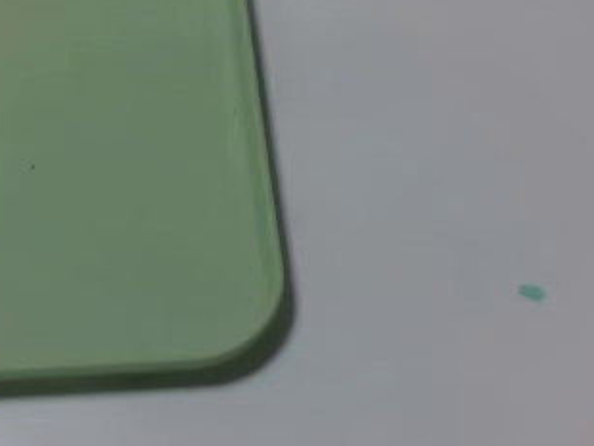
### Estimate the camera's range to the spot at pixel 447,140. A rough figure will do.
roughly 17 in

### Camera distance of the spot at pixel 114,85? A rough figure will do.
roughly 17 in

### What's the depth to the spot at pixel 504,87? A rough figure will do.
roughly 18 in

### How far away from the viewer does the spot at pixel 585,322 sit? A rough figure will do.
roughly 16 in

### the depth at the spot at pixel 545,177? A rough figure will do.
roughly 17 in

